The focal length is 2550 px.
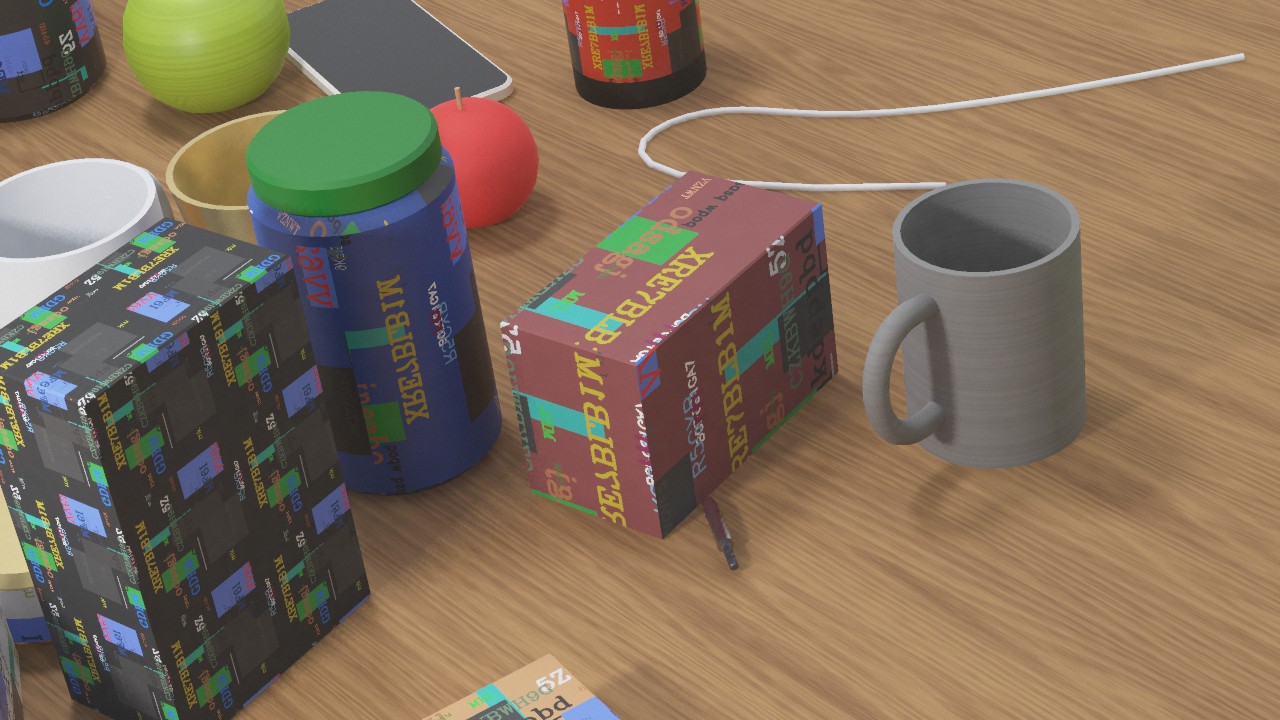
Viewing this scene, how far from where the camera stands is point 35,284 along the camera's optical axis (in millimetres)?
995

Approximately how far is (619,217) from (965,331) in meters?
0.265

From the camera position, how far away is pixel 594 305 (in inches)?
37.78

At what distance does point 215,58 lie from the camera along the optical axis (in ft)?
4.141

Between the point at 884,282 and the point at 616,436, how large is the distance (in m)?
0.196

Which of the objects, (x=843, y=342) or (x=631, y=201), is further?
(x=631, y=201)

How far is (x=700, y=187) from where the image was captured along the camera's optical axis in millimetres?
1022

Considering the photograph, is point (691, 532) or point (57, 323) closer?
point (57, 323)

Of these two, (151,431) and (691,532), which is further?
(691,532)

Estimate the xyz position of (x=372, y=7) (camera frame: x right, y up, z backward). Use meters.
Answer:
(-0.144, 0.189, -1.371)

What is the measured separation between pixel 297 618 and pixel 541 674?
0.109 meters

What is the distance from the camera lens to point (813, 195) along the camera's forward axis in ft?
3.826

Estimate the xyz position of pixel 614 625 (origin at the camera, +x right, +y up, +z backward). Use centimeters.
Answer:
(-0.9, -9.7, -93.1)

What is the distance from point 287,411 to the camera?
89.7 cm

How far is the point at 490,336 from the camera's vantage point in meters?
1.102

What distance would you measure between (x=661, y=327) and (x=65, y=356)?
22.2cm

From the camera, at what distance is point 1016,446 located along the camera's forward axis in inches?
38.36

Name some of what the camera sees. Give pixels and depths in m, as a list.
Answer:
- jar [381,284]: 0.954 m
